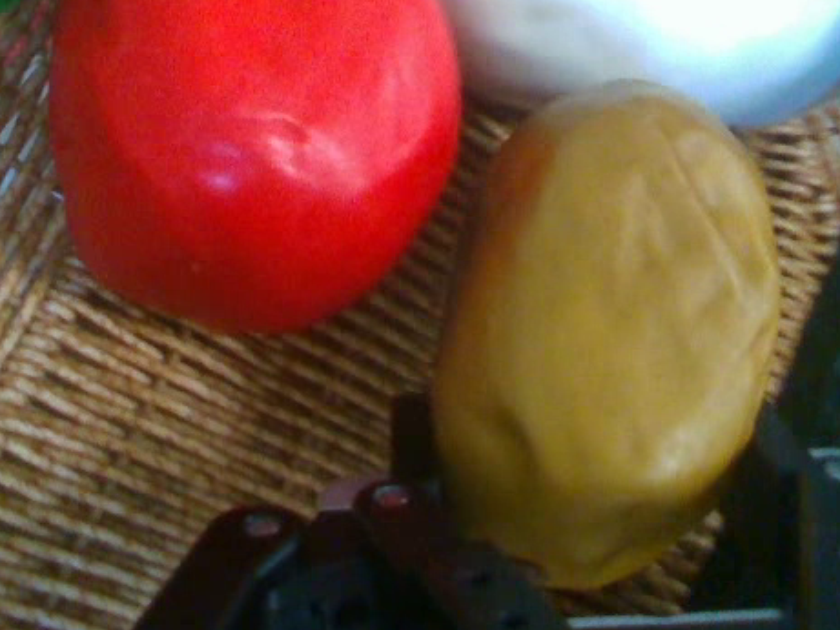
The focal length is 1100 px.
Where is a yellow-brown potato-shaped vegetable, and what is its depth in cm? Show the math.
Position in the image: (605, 332)
Edges: (542, 575), (680, 99)
Apparent span = √((680 - 542)² + (575 - 99)²) = 496 px
Physical span ≈ 7.2 cm
Depth = focal length · physical span / apparent span = 1100 · 7.2 / 496 = 16.0 cm
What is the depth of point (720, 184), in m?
0.15
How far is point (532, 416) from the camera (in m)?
0.14
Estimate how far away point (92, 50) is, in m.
0.17
